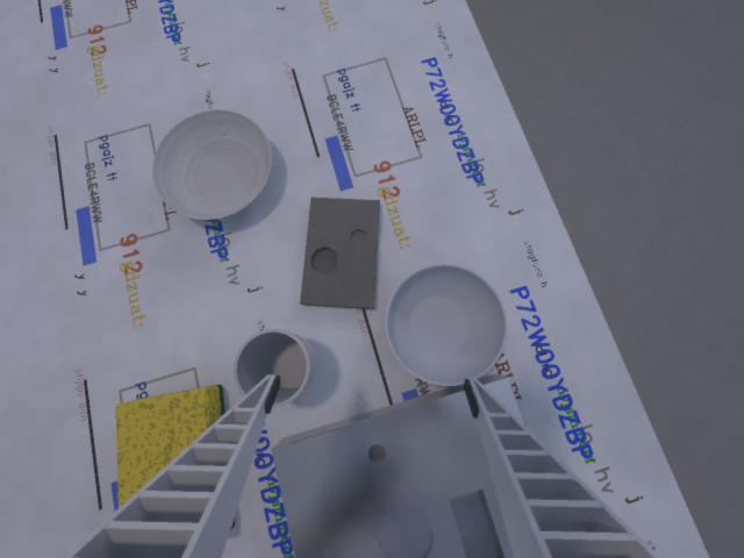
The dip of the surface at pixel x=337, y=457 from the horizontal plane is 0°.
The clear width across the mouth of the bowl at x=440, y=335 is 0.082 metres.
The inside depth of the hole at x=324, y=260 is 0.005 metres.
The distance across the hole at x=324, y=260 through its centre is 0.022 metres.
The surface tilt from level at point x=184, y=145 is 42°.
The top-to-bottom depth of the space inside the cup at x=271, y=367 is 0.047 metres.
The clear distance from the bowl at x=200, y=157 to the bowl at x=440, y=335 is 0.130 metres.
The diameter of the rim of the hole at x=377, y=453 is 0.012 metres.
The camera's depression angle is 79°.
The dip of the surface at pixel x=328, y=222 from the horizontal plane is 0°.
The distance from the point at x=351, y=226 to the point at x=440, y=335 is 0.112 metres.
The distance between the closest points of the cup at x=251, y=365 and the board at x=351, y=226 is 0.025 metres.
